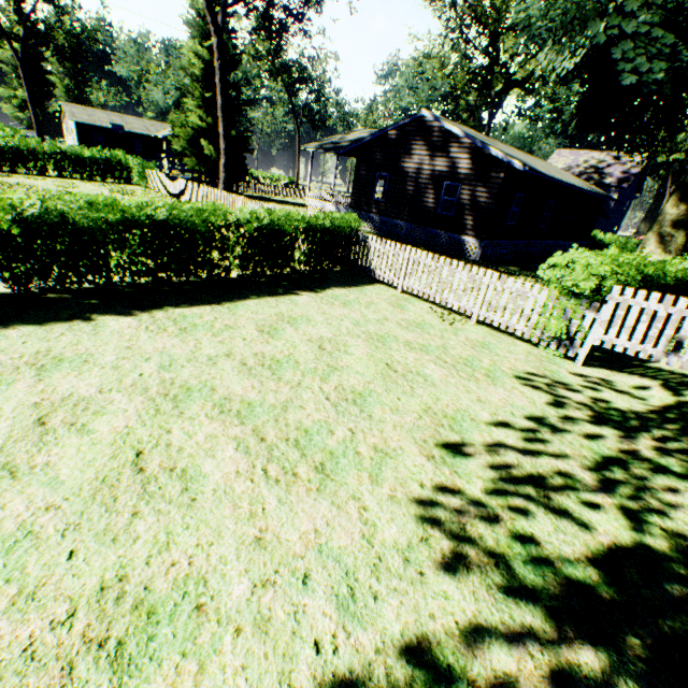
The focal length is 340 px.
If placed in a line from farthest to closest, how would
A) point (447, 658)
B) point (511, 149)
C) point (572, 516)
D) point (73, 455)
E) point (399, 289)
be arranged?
point (511, 149)
point (399, 289)
point (572, 516)
point (73, 455)
point (447, 658)

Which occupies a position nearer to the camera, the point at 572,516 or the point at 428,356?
the point at 572,516

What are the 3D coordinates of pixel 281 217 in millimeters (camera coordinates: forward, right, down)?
(9156, -1674, -3362)

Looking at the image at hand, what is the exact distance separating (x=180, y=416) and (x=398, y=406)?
9.63 feet

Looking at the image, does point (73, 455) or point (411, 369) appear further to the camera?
point (411, 369)

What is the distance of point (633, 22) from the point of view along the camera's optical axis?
48.0 feet

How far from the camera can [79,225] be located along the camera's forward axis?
6332mm

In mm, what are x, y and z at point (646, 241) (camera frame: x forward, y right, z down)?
(19766, 17388, -5899)

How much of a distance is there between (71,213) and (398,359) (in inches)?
261

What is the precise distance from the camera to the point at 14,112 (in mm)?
66562

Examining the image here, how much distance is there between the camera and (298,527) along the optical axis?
123 inches

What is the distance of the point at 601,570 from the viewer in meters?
3.19

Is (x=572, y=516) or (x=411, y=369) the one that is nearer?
(x=572, y=516)

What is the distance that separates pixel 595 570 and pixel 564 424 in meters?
2.56

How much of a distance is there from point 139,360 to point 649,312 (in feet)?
29.1

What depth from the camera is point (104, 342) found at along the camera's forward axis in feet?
18.0

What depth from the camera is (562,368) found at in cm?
722

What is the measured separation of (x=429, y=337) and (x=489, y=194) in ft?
42.4

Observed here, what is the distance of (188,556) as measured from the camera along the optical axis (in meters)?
2.76

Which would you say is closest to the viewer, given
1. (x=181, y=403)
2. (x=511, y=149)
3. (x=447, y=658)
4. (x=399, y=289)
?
(x=447, y=658)

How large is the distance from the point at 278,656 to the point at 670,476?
17.2ft

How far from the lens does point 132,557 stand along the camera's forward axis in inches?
106

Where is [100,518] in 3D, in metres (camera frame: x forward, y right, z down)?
(2.93, -2.07, 1.49)
